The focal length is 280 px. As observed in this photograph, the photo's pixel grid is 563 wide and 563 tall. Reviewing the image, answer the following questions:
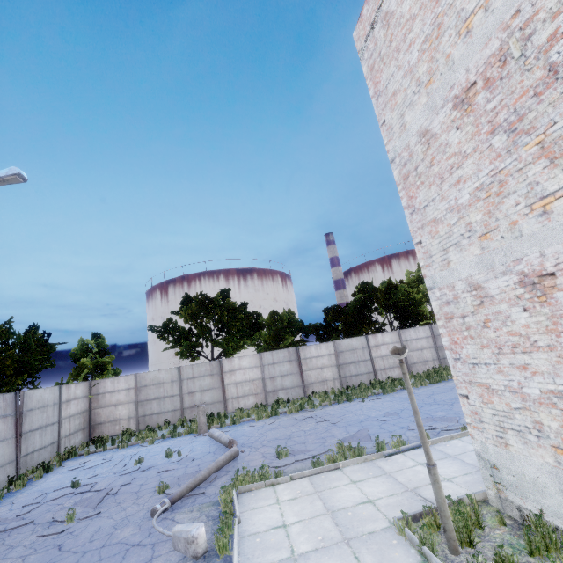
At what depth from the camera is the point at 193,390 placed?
1977 centimetres

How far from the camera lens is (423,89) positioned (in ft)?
19.9

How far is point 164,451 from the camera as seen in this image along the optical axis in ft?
42.6

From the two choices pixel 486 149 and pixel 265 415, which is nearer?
pixel 486 149

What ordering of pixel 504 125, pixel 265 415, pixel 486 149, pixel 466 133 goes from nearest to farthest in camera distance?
pixel 504 125 < pixel 486 149 < pixel 466 133 < pixel 265 415

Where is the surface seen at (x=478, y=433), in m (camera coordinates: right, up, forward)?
(3.99, -3.08, 5.71)

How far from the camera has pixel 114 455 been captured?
13891mm

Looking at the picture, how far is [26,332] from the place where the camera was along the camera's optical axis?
17.9m

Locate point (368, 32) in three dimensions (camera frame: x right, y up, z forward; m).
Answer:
(2.40, 6.90, 7.81)

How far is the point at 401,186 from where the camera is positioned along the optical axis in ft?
23.5

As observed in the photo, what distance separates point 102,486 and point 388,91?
15.4 metres

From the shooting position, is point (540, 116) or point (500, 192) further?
point (500, 192)

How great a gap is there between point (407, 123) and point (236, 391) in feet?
62.2

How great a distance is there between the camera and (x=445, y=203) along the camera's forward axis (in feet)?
19.2

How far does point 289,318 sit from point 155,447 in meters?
17.3

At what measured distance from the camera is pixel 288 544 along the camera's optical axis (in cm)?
544

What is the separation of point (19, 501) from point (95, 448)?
6.32 m

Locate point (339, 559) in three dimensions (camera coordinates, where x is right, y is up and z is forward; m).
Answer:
(0.99, -4.78, 4.85)

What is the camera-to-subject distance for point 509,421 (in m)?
5.00

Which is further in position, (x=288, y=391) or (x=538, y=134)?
(x=288, y=391)

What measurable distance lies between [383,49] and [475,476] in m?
10.8

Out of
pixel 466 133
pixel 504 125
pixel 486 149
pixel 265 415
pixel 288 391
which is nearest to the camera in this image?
pixel 504 125

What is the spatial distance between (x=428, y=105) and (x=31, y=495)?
678 inches
